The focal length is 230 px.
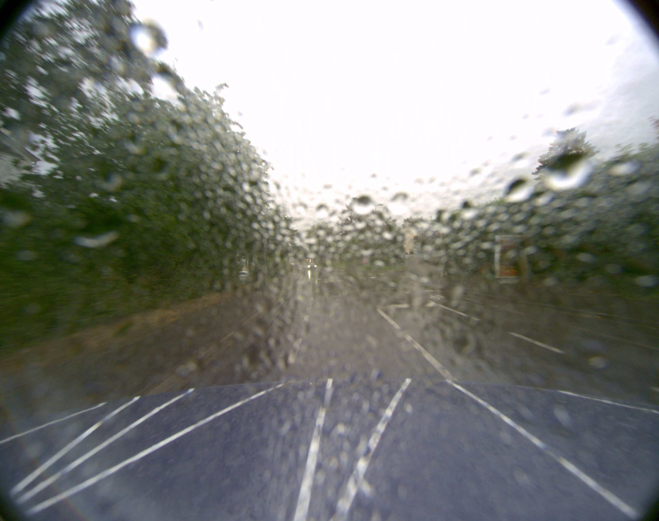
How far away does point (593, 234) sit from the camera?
736 centimetres

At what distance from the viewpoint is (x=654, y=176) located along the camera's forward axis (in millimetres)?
6338

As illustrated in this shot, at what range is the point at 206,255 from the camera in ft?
27.3

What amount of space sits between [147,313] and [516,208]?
557 inches

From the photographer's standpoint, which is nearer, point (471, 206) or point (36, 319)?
point (36, 319)

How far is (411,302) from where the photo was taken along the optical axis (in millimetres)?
8149

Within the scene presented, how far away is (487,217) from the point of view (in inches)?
469

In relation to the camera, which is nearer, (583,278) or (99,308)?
(99,308)

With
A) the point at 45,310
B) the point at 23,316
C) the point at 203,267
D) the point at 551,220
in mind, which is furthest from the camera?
the point at 551,220

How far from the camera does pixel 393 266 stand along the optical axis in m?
28.7

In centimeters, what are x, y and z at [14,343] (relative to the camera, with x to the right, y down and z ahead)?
(-444, 113, 325)

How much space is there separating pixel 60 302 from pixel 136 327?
1443 mm

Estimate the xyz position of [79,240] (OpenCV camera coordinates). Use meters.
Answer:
(-4.41, -0.39, 4.05)

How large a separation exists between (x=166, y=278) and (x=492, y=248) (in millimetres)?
13789

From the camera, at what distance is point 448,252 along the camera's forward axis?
51.1 feet

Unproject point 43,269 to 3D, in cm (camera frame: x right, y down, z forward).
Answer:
(-496, 11, 400)

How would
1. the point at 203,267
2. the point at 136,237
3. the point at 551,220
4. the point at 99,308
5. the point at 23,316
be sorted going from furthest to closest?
1. the point at 551,220
2. the point at 203,267
3. the point at 136,237
4. the point at 99,308
5. the point at 23,316

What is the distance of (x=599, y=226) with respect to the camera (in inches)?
288

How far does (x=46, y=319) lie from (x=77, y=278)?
88 cm

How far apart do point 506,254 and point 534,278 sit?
1571 mm

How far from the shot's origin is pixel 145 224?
5.50m

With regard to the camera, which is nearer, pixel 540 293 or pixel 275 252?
pixel 540 293

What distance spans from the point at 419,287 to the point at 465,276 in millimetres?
3659
